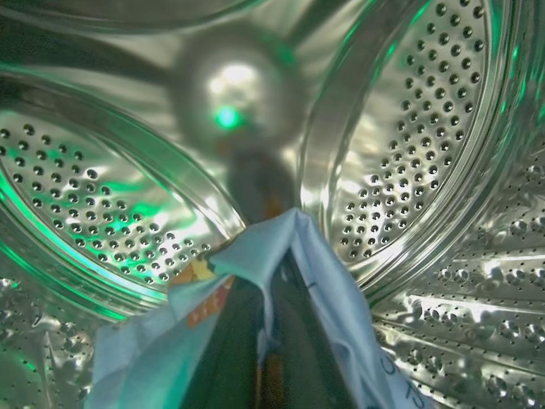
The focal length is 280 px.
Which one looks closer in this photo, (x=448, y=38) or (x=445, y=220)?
(x=448, y=38)

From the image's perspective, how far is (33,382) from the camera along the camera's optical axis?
219 mm

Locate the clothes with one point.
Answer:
(322,267)

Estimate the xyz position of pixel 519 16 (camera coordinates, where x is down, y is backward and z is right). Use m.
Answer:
(-0.158, -0.217, 0.207)

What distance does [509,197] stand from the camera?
252mm

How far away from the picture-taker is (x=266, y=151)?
0.838 feet

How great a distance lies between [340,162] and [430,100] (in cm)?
10.3

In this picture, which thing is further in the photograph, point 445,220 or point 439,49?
point 445,220

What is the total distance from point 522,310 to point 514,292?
0.015 meters

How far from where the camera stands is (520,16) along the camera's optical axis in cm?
21.6

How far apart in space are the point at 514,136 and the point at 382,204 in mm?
134

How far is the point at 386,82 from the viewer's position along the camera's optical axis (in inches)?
9.85

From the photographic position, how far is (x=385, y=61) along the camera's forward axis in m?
0.241

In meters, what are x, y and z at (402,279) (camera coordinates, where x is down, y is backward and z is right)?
(0.086, -0.318, 0.148)

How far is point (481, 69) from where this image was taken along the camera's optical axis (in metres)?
0.247

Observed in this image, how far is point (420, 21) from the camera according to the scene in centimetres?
22.9

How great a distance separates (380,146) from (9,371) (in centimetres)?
37.3
